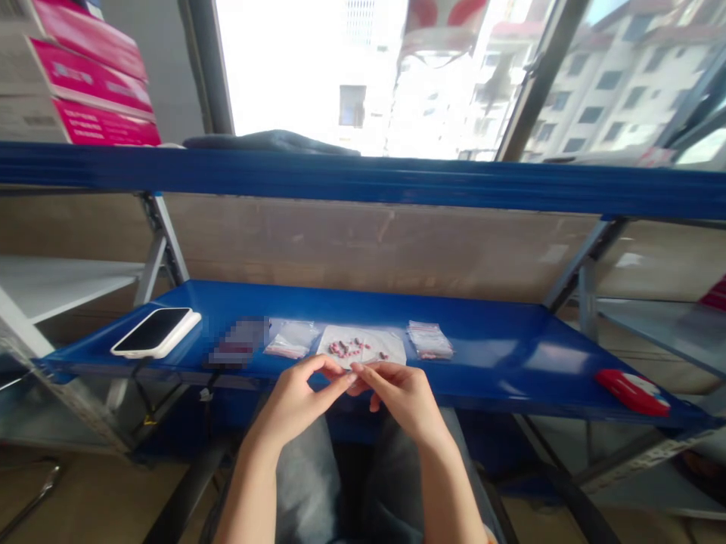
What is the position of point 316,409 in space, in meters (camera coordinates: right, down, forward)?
(-0.048, 0.187, 0.238)

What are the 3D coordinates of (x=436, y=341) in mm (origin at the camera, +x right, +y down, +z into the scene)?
(150, 194, 520)

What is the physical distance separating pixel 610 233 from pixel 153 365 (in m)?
1.072

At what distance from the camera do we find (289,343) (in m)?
0.461

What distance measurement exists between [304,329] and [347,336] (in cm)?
9.5

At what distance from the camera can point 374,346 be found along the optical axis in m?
0.495

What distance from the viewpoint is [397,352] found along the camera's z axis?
1.586 ft

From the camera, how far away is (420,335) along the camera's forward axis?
21.21 inches

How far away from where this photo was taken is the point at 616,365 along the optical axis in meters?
0.572

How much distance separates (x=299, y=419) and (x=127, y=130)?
46.3 cm

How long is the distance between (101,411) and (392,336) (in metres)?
0.704

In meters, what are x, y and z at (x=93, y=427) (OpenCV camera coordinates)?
(-0.636, 0.492, 0.508)

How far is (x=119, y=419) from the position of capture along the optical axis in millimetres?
542

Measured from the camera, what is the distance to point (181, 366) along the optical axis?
43.6 cm

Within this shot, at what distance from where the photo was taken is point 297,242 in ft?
4.082

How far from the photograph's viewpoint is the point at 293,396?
0.237 meters
